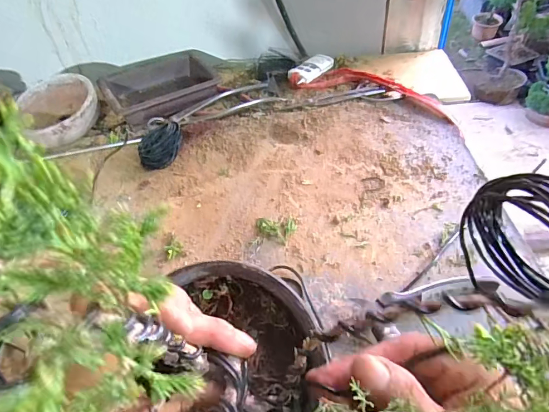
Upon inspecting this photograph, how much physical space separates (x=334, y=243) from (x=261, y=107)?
0.28 m

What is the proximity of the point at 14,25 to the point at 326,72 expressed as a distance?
0.52 m

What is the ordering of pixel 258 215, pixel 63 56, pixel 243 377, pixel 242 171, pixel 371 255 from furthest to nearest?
1. pixel 63 56
2. pixel 242 171
3. pixel 258 215
4. pixel 371 255
5. pixel 243 377

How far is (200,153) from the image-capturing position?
23.46 inches

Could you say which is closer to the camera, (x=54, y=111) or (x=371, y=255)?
(x=371, y=255)

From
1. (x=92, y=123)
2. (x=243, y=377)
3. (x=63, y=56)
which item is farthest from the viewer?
(x=63, y=56)

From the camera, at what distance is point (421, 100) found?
2.019ft

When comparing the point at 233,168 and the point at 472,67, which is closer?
the point at 233,168

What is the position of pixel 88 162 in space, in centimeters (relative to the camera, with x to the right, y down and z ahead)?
(-26.9, -6.3, 60.3)

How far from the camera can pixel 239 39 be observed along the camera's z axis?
0.73 m

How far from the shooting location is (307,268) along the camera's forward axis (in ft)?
1.48

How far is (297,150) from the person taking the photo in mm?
582

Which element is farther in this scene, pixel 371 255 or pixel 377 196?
pixel 377 196

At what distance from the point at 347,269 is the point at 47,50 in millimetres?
641

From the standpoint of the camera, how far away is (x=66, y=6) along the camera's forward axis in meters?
0.68

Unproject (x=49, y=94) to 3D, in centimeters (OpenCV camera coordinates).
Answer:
(-35.2, -17.4, 65.4)

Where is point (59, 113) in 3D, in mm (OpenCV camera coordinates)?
(-336, -145, 653)

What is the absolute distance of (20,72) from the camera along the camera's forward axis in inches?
29.32

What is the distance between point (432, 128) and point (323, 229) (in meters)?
0.23

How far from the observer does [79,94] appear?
0.66 metres

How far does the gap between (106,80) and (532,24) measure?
195.7cm

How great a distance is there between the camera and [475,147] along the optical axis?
152.2cm

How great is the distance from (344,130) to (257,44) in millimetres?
257
